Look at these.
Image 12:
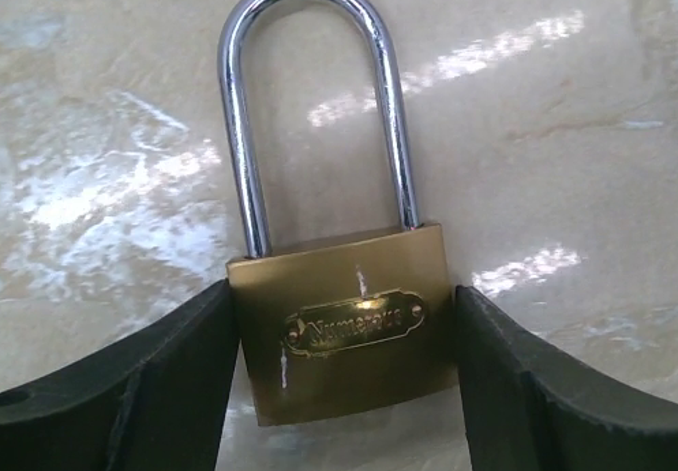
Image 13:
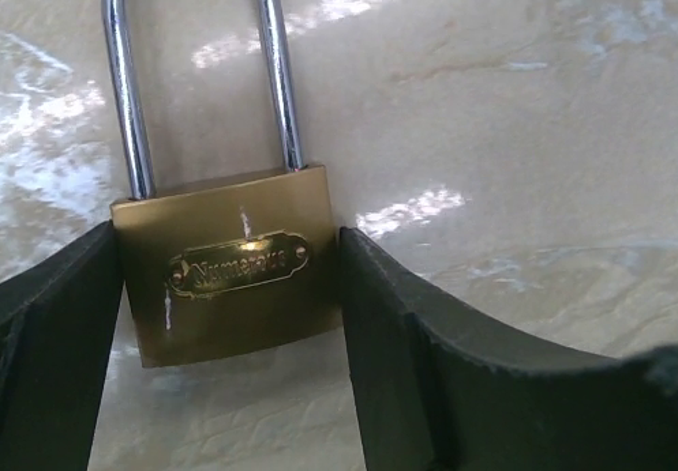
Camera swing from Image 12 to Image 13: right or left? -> right
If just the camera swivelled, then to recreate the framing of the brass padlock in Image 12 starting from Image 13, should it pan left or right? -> left
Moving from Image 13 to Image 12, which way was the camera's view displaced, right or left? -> left
